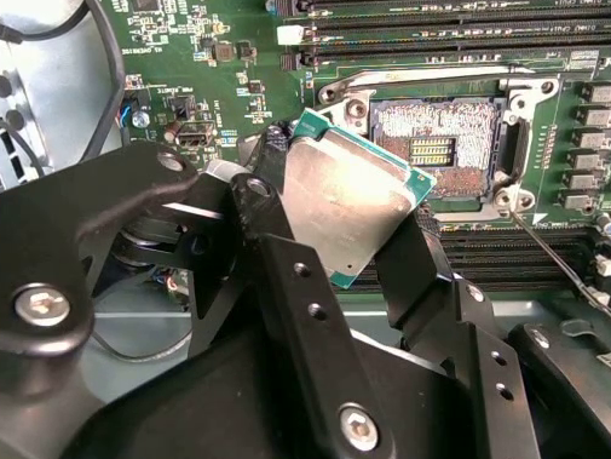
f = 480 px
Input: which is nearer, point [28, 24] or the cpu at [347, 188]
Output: cpu at [347, 188]
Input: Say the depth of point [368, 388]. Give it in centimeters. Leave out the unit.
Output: 7.0
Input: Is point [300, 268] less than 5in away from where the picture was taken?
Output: yes
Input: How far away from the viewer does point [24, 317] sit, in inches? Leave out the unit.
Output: 2.4
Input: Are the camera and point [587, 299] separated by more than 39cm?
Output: no
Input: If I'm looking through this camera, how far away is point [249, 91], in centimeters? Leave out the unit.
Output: 21.1
